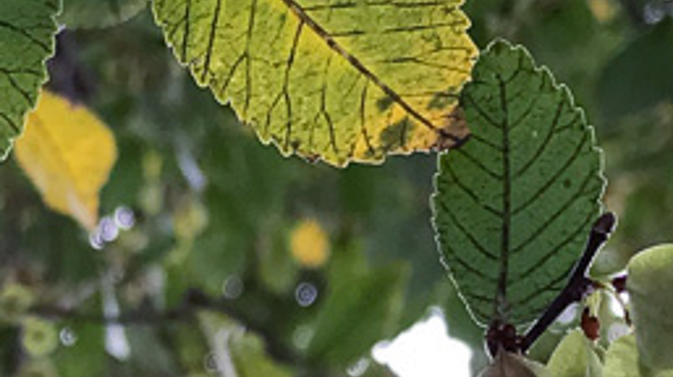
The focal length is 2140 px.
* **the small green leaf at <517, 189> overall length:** 2.6 cm
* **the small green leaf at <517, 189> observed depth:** 20.5 cm
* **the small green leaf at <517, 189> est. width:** 1.6 cm
